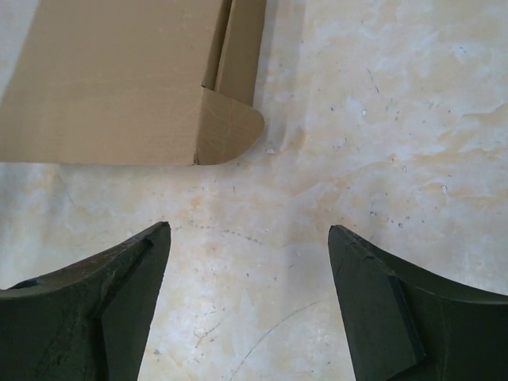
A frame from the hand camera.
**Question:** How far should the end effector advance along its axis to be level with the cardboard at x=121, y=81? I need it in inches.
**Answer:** 6.6 inches.

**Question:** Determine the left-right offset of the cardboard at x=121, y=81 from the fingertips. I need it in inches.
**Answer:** 4.4 inches left.

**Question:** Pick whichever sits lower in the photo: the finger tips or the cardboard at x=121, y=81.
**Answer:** The finger tips.

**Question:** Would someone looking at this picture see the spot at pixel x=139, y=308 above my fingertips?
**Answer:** No.

